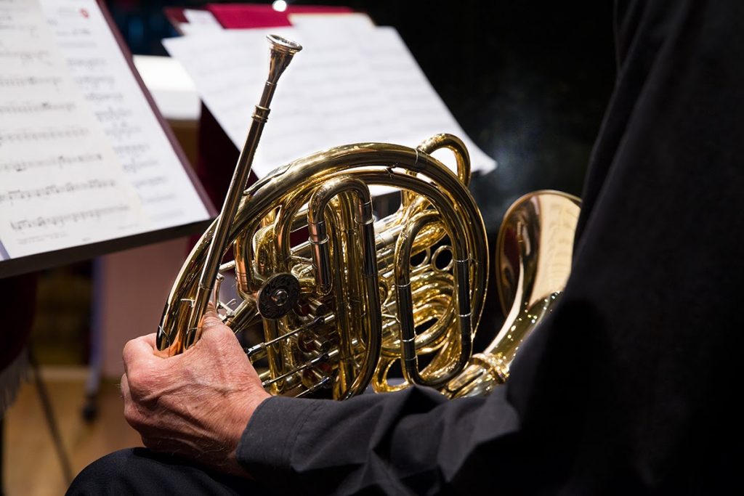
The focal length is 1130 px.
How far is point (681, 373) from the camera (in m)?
0.888
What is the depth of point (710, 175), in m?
0.874
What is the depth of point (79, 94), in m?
1.542
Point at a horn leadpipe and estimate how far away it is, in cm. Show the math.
Location: (239, 186)
Edge pixels: (185, 346), (283, 38)
Size in the image = √((283 − 185)² + (346 − 38)²) = 323 px
True size ≈ 31.0 cm
Distance from the camera = focal length × true size / size in the image = 1130 × 31.0 / 323 = 108.5 cm
